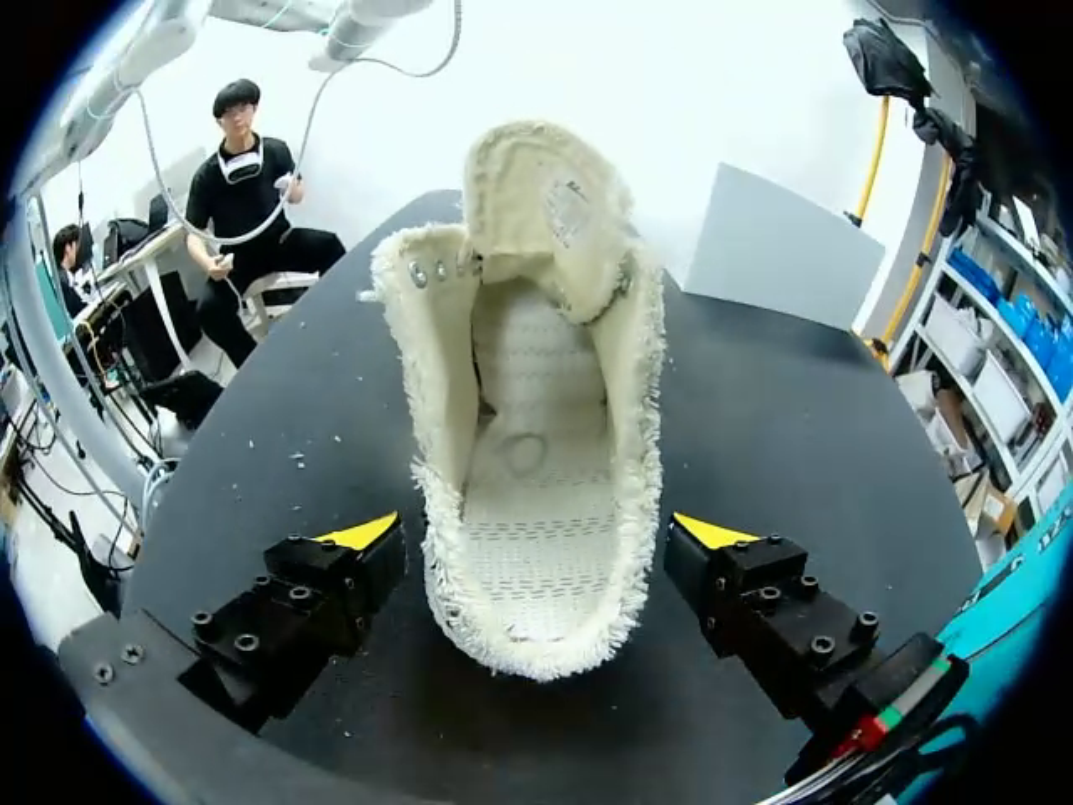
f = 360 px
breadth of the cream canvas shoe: 76 mm
